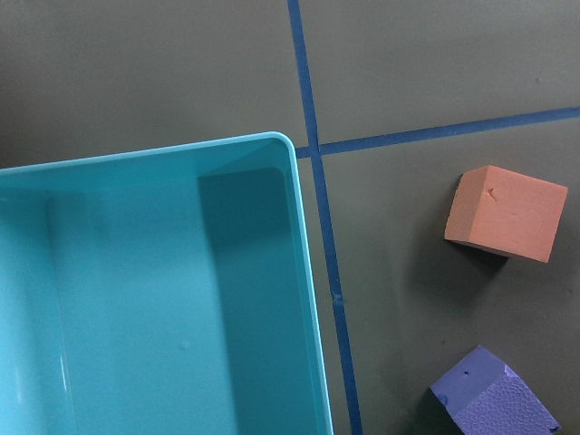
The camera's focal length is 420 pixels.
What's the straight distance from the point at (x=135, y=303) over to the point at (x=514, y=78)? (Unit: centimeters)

approximately 39.5 centimeters

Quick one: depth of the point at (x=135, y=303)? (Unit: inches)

approximately 15.0 inches

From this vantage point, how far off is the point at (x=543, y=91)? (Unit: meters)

approximately 0.376 meters

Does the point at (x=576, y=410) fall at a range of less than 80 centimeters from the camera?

yes

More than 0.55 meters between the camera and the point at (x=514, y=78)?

no

